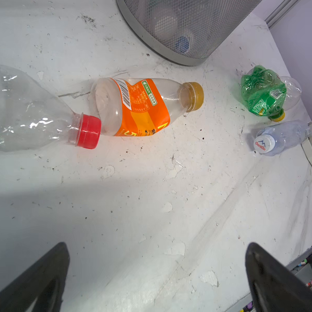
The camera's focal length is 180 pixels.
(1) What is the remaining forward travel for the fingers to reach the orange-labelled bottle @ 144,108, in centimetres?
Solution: 16.5
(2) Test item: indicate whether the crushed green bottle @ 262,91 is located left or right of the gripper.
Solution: right
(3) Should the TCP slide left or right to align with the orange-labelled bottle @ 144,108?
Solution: left
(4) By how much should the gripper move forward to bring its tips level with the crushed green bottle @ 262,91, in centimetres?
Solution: 31.2
